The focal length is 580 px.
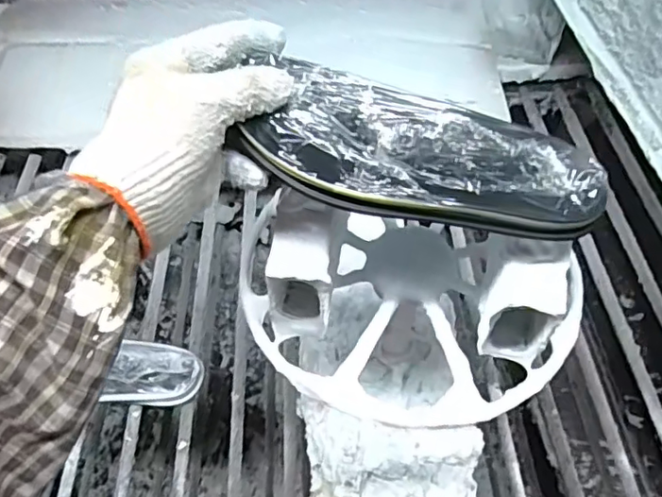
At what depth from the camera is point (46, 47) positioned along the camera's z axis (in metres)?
1.158

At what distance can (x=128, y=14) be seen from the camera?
1259 millimetres

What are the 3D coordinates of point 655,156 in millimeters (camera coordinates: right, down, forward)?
(420, -119, 754)

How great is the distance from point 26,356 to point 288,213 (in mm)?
196

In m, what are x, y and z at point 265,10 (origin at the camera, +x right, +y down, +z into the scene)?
(-0.137, -0.500, 1.227)

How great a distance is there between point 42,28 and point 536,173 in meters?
1.159

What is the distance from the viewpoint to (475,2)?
3.998 ft

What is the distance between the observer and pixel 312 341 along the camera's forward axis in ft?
2.203

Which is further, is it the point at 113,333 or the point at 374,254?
the point at 374,254

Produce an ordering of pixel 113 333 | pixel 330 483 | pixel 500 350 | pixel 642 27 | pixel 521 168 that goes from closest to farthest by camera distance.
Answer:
pixel 113 333
pixel 521 168
pixel 500 350
pixel 330 483
pixel 642 27

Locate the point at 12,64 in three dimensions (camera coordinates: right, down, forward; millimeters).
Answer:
(-612, -353, 1122)

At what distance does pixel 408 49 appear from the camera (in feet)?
3.747

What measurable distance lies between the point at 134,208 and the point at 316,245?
5.75 inches

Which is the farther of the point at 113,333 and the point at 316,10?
the point at 316,10

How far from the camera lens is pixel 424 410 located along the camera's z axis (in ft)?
1.385

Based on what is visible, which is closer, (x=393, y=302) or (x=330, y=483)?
(x=393, y=302)

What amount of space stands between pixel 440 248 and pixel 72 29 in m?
1.056

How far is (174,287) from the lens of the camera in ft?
4.528

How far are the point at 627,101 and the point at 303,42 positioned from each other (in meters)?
0.609

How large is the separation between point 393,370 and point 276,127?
0.329 meters

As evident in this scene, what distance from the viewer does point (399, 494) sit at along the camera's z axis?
0.573 m

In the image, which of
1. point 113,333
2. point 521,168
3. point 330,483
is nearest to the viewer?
point 113,333

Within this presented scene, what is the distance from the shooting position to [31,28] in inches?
46.58
